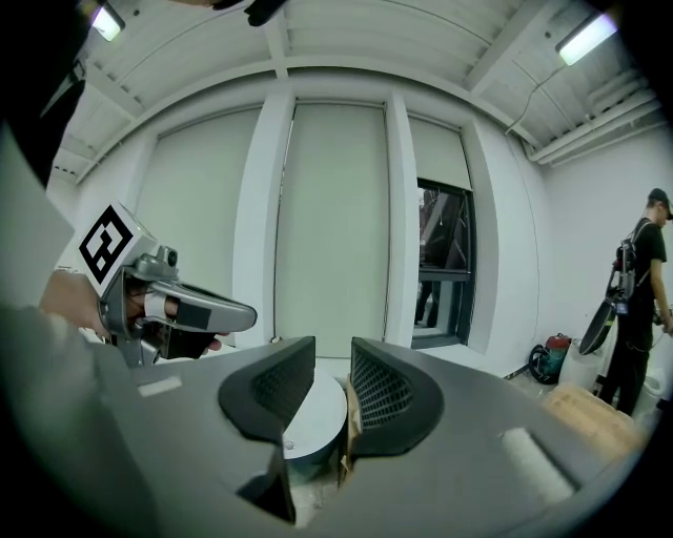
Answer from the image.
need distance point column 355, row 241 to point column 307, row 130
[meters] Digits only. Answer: 1.00
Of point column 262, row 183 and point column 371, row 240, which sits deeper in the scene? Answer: point column 371, row 240
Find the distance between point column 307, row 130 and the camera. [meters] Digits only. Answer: 1.05
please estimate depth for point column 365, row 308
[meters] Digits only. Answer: 1.07
